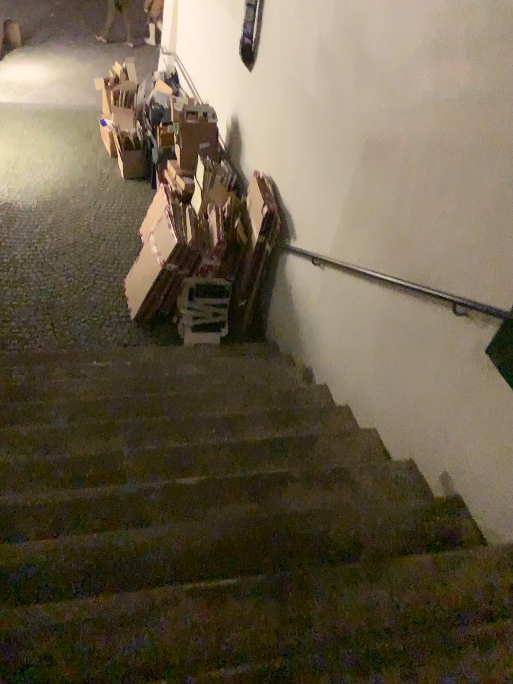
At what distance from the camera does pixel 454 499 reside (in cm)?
239

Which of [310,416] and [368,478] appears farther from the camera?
[310,416]

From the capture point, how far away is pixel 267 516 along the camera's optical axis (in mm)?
2314

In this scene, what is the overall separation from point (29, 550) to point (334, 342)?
2.16 m

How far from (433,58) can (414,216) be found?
0.66 m

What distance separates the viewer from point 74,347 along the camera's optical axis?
442 cm

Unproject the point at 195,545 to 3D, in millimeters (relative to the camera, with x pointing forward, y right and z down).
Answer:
(2117, -225, 784)

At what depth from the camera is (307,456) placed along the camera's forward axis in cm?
291

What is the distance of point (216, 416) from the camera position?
333 centimetres

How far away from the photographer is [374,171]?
9.69 feet

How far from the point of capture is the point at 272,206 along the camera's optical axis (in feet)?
14.3

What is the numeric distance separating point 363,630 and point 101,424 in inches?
73.0

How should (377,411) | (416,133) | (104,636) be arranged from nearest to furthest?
(104,636), (416,133), (377,411)

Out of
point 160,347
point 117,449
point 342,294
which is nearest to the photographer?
point 117,449

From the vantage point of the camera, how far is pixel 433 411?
2.55 metres

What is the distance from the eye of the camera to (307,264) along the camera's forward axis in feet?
12.8

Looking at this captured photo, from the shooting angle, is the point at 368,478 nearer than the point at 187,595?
No

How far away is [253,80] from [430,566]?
401 cm

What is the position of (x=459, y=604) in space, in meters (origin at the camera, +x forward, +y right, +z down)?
(1.89, 0.68, 0.90)

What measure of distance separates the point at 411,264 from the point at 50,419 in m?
2.09

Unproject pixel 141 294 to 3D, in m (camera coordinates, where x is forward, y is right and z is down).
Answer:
(4.75, -0.95, -0.34)

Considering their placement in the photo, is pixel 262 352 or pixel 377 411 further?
pixel 262 352

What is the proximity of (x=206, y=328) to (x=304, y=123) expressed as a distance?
1.81 m
